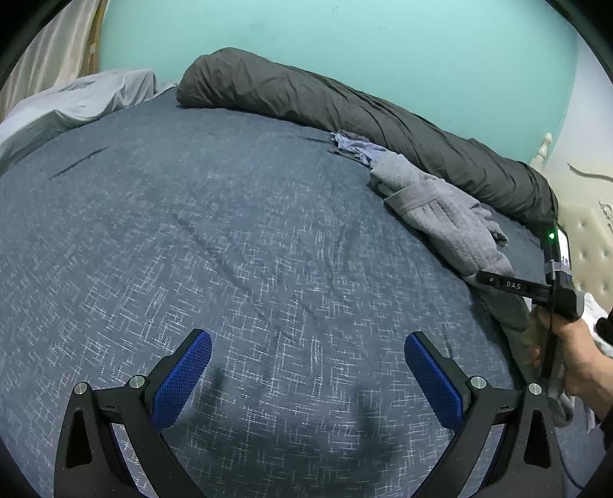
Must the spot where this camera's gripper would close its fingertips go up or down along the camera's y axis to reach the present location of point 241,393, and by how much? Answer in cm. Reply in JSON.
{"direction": "down", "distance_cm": 5.8}

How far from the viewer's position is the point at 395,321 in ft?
0.753

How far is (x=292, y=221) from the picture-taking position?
0.303m

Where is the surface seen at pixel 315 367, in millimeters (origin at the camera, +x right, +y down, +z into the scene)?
(7, 83, 175)

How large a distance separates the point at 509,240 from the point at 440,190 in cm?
53.3

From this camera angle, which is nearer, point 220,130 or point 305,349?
point 305,349

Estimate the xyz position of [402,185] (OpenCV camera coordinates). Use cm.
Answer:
(17.5, -14.2, 39.3)

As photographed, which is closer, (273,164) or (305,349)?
(305,349)

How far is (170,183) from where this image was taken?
11.62 inches

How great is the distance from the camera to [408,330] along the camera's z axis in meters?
0.227

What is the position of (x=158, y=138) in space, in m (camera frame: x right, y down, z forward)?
(-0.340, -0.283, 0.404)

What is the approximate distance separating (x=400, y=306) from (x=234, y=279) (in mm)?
180

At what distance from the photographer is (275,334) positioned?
0.609 ft

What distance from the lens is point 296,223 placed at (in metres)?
0.301

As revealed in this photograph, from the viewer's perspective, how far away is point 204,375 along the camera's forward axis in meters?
0.144

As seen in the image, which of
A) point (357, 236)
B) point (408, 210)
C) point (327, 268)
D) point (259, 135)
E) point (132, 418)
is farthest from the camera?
point (259, 135)

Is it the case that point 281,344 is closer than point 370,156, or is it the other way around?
point 281,344

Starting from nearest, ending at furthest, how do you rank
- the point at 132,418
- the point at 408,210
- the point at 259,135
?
the point at 132,418
the point at 408,210
the point at 259,135

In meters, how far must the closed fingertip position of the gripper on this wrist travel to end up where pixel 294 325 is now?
0.070

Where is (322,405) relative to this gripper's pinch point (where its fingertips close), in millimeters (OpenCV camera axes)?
(11, 72, 24)

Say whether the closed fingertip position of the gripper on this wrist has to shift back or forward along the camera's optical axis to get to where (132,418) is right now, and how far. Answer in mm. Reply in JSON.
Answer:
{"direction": "back", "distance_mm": 87}

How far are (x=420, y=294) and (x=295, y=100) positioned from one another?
0.687 meters

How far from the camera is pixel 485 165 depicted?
70.0 cm

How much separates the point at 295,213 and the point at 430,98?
98.6 cm

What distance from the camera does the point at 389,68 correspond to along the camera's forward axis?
71.1 cm

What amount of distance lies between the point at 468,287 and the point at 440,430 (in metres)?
0.246

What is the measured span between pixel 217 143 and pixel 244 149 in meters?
0.068
